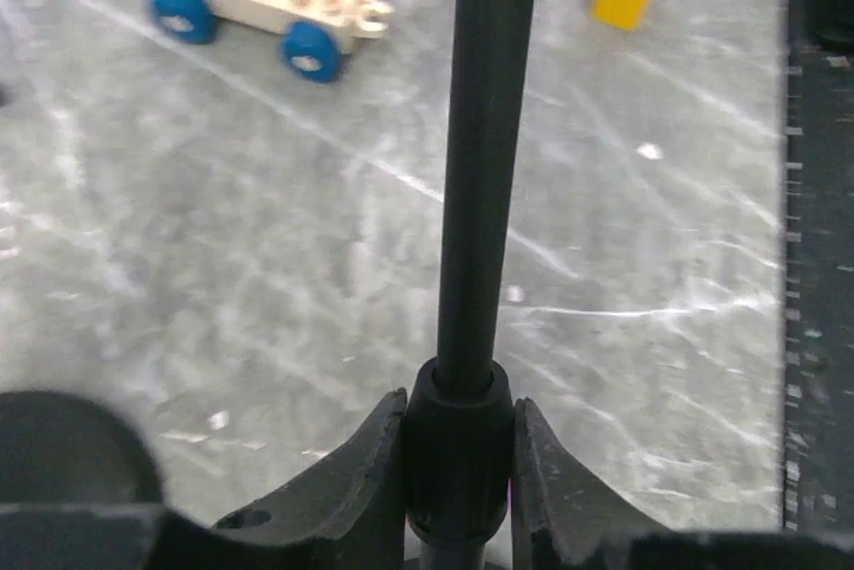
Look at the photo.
> Looking from the camera, on which side of the toy car near (320, 27) would you find the black joint near (458, 427), right or left?
right
> If the camera focused exactly on the toy car near (320, 27), would the black joint near (458, 427) be blurred because it lies behind the focus or in front of the focus?
in front of the focus
> Taking error as where the robot ended minus where it should be, in image x increasing rightward: if it should be at the black joint near (458, 427) but ended at the toy car near (320, 27), is the error positive or negative?
negative
> To bring the camera into contact with one of the black joint near (458, 427) or the toy car near (320, 27), which needs more travel?
the toy car
